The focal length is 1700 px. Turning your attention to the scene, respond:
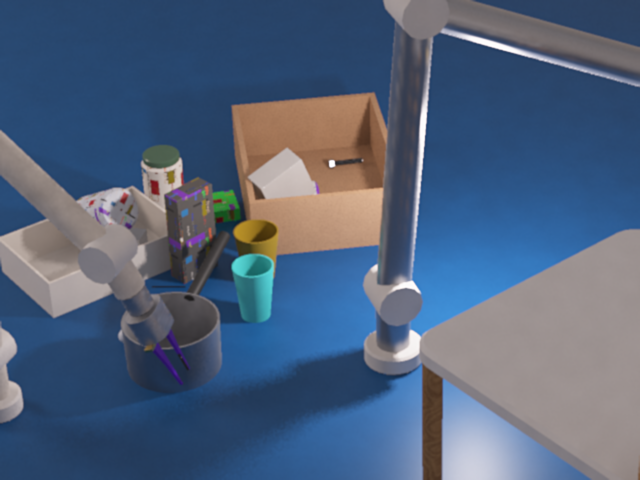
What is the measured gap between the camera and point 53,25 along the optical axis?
416.9cm

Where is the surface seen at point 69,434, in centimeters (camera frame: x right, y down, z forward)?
(-41.6, 32.3, 281.9)

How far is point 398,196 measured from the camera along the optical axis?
276.1 centimetres

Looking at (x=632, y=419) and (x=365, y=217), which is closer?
(x=632, y=419)

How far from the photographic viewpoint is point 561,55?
265.7cm

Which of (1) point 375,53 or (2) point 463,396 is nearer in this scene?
(2) point 463,396

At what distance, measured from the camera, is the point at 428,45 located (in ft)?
8.643

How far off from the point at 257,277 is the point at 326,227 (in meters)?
0.281

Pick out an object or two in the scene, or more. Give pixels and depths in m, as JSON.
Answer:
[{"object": "pot", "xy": [186, 330], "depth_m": 3.031}]

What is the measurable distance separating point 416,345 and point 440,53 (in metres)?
1.207

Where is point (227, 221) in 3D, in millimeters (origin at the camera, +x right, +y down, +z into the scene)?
(-184, -37, 3369)

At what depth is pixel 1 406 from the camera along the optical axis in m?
2.833

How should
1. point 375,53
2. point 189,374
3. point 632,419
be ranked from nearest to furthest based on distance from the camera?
point 632,419 → point 189,374 → point 375,53

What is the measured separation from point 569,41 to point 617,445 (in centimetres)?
83.3

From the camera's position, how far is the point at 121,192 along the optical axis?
3175 millimetres

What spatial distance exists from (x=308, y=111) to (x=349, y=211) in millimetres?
390

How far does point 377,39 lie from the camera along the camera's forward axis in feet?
13.259

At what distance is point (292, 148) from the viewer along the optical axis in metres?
3.587
